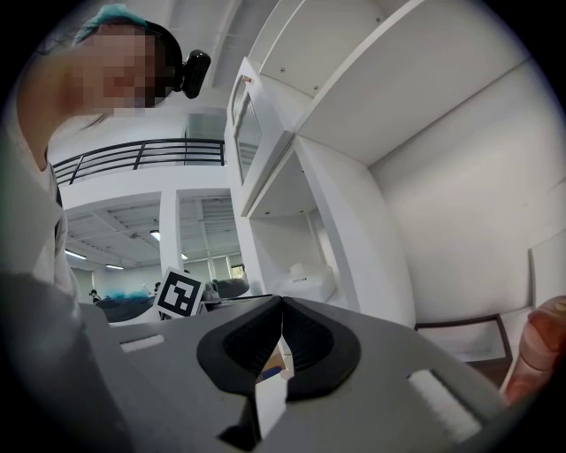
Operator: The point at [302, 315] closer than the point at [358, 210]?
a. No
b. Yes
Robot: b
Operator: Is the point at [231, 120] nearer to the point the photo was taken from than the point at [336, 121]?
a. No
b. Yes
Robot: a
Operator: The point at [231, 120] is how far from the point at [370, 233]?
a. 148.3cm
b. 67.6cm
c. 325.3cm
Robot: b
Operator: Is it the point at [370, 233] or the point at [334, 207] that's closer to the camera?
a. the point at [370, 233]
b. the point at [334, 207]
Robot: b
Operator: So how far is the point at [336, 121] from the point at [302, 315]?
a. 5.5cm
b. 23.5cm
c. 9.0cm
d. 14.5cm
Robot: b
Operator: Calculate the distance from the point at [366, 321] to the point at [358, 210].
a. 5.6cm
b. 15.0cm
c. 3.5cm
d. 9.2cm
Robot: b
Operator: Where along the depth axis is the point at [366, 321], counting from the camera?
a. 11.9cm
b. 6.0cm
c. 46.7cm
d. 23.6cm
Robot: b
